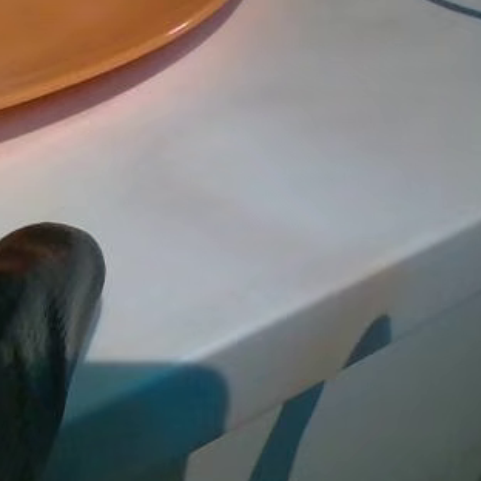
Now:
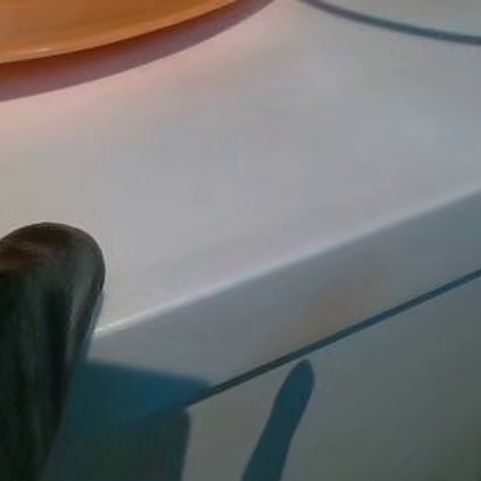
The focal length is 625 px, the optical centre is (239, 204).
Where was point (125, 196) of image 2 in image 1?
hidden
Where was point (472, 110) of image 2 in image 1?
[426, 138]
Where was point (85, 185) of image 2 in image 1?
hidden
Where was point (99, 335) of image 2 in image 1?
hidden
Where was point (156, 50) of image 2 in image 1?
[105, 90]
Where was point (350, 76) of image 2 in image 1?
[304, 108]
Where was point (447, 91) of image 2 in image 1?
[401, 119]
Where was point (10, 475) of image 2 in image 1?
on the gripper
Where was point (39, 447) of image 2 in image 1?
on the gripper
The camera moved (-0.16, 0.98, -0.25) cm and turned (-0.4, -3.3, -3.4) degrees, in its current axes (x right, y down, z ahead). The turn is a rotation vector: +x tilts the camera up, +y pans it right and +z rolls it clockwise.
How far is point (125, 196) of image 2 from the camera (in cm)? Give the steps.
Same point in image 1: hidden, so can't triangulate
Depth ~ 14.2 cm
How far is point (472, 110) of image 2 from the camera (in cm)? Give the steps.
Same point in image 1: (426, 138)
Lens distortion: small
Corrected for the turn = (426, 138) rotated by (0.4, 3.3, 3.4) degrees = (470, 145)
Shift in y = 145 - 110 = 35 px
Pixels from centre = 145 - 204 = -59 px
Depth = (focal length * move down - pixels from centre * move ahead) / shift = (625 * 0.98 - (-59) * (-0.25)) / 35 = (612.5 - 14.75) / 35 = 597.75 / 35 = 17.1 cm
